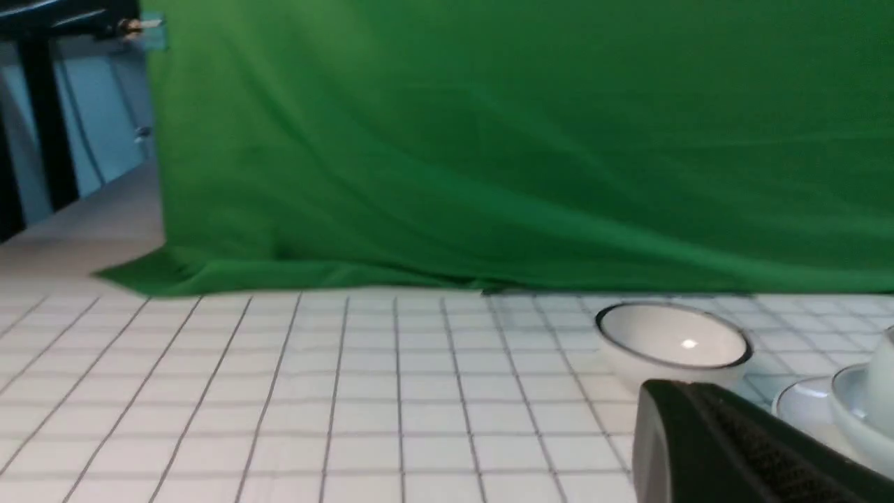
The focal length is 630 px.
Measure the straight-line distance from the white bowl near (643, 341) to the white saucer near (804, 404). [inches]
4.8
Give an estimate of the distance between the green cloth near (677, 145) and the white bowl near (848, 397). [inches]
12.3
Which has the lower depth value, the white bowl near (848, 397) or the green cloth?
white bowl
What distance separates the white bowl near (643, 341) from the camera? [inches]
20.5
